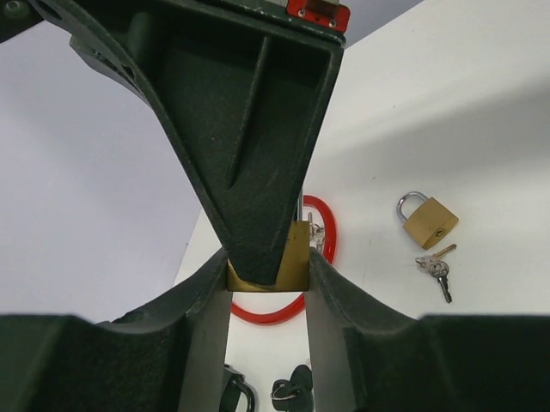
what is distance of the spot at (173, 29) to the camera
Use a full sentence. From the viewpoint of this photo, the spot at (173, 29) is 4.2 inches away.
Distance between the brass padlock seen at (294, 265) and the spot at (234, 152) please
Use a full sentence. The actual distance between the brass padlock seen at (294, 265) and the spot at (234, 152) is close to 1.9 inches.
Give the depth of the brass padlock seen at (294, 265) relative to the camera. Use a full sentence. The brass padlock seen at (294, 265) sits 4.9 inches from the camera.
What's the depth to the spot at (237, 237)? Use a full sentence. Relative to the camera, the spot at (237, 237) sits at a depth of 4.3 inches.
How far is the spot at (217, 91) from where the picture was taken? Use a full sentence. The range from the camera to the spot at (217, 91) is 4.3 inches.
